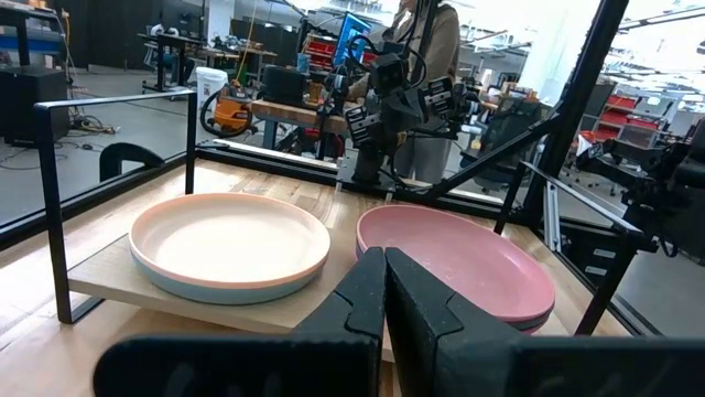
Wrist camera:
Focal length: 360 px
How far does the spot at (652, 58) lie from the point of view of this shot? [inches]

I'd say 151.3 in.

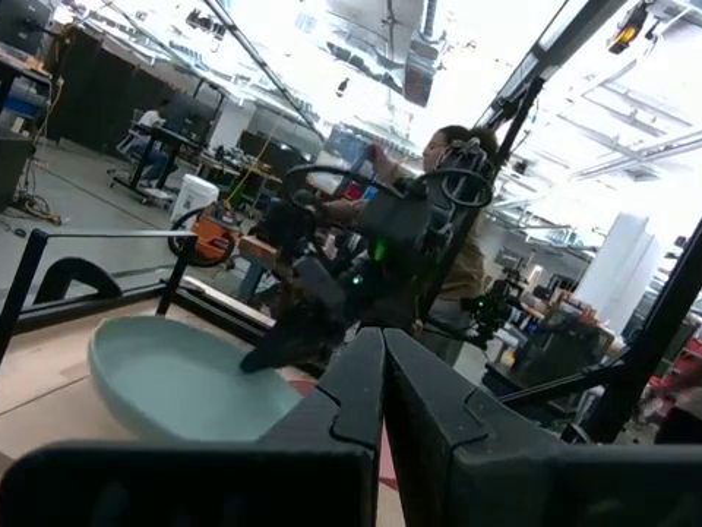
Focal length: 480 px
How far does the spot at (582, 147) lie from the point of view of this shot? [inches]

I'd say 174.1 in.

